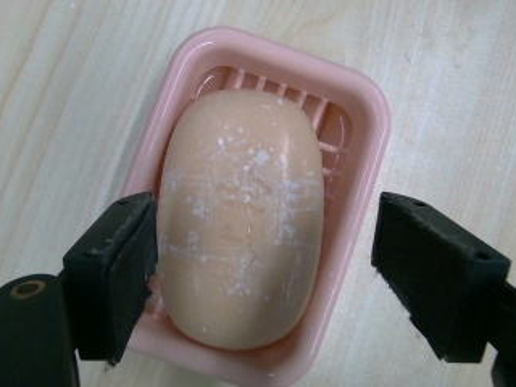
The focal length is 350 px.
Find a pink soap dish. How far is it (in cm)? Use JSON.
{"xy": [224, 58], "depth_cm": 13.8}
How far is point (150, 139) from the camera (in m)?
0.131
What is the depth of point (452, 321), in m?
0.070
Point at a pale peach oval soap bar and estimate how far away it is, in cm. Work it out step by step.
Location: (241, 213)
Opposite edges: (241, 91), (241, 349)
Span in pixels = 349 - 91 = 258 px
True span ≈ 9.0 cm
Distance = focal length · true span / span in pixels = 350 · 9.0 / 258 = 12.2 cm
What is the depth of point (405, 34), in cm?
16.3
